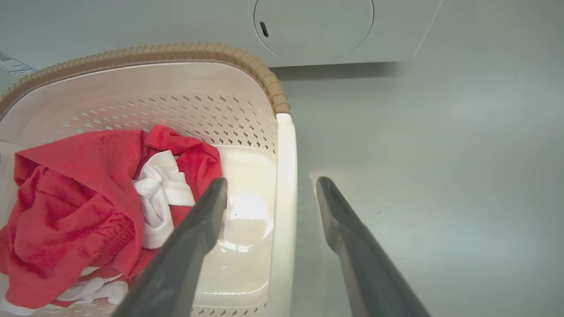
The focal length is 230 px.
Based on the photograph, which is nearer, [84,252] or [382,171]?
[84,252]

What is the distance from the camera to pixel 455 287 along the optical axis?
189mm

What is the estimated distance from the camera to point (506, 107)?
0.225 meters

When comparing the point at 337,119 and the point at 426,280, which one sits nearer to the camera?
the point at 426,280

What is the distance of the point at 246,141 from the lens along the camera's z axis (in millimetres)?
249

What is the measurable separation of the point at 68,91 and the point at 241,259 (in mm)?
223

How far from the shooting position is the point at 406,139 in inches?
9.40

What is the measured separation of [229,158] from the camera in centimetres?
26.5

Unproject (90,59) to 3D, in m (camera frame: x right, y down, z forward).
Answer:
(-0.151, -0.078, 0.182)

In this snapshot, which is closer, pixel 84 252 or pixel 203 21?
pixel 84 252

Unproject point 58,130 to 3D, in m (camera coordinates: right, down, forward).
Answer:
(-0.223, -0.029, 0.223)

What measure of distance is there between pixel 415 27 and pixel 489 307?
258 mm

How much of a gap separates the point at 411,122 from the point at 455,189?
0.078 metres

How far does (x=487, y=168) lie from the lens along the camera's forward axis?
21.2 centimetres

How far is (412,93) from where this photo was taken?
25.2 centimetres

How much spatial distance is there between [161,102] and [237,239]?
15.2 centimetres

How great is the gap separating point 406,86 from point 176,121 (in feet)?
0.814

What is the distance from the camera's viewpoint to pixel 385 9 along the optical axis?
20.7 centimetres

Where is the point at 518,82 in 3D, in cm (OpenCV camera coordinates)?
(23.8, -7.7, 22.9)

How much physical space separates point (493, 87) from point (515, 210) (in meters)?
0.125

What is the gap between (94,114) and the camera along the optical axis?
0.228m
